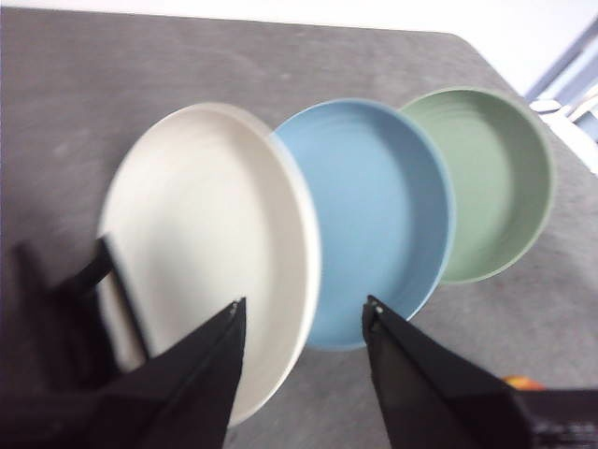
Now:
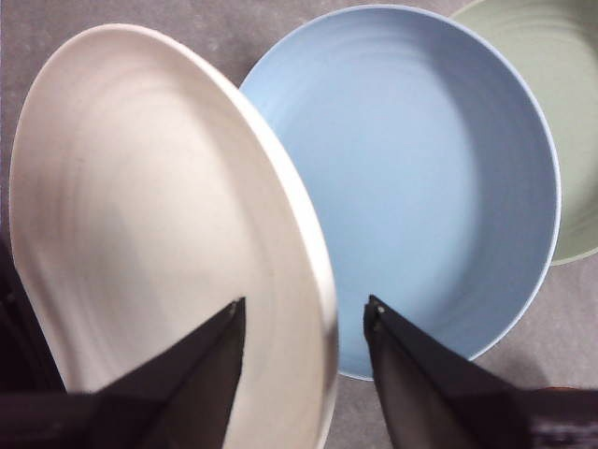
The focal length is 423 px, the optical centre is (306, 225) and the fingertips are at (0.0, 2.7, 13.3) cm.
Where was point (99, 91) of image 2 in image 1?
[180, 148]
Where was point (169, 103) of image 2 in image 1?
[222, 153]
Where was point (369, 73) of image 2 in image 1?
[342, 143]
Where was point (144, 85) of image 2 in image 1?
[208, 141]
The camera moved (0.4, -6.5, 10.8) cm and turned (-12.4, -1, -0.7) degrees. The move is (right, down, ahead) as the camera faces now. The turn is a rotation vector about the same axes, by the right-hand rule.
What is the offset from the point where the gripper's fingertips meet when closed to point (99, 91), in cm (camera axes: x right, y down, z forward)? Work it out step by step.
Match in image 1: (180, 148)
Lens distortion: small
Corrected for the turn = (180, 148) rotated by (12.4, 1, 0.7) degrees = (182, 47)
Shift in x = 182 - 99 = 83 px
Pixels from centre = 182 - 306 = -124 px
Depth = (focal length * move right - pixels from centre * move ahead) / shift = (423 * 0.4 - (-124) * 10.8) / 83 = (169.2 - (-1339.2)) / 83 = 1508.4 / 83 = 18.2 cm
Right of the camera = (x - centre x) * depth / focal length = (99 - 306) * 18.2 / 423 = -8.9 cm
Down from the camera = (y - centre y) * depth / focal length = (91 - 225) * 18.2 / 423 = -5.8 cm
Offset = (right, down, depth) - fingertips = (-8.9, -5.8, 18.2) - (0.0, 2.7, 13.3) = (-8.9, -8.5, 4.9) cm
Would closing now pinch that exact spot? no
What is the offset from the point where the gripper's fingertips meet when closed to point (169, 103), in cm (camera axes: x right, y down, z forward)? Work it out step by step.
Match in image 1: (222, 153)
Lens distortion: small
Corrected for the turn = (222, 153) rotated by (12.4, 1, 0.7) degrees = (226, 53)
Shift in x = 226 - 169 = 57 px
Pixels from centre = 226 - 306 = -80 px
Depth = (focal length * move right - pixels from centre * move ahead) / shift = (423 * 0.4 - (-80) * 10.8) / 57 = (169.2 - (-864)) / 57 = 1033.2 / 57 = 18.1 cm
Right of the camera = (x - centre x) * depth / focal length = (169 - 306) * 18.1 / 423 = -5.9 cm
Down from the camera = (y - centre y) * depth / focal length = (103 - 225) * 18.1 / 423 = -5.2 cm
Offset = (right, down, depth) - fingertips = (-5.9, -5.2, 18.1) - (0.0, 2.7, 13.3) = (-5.9, -7.9, 4.8) cm
Would closing now pinch that exact spot? no
